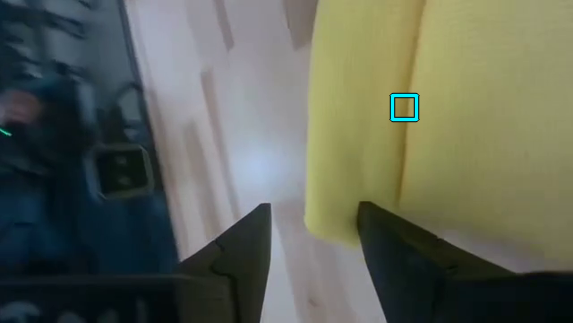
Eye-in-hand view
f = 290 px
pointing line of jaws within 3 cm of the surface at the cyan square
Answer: no
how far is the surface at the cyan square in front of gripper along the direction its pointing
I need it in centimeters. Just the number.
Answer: 0.9
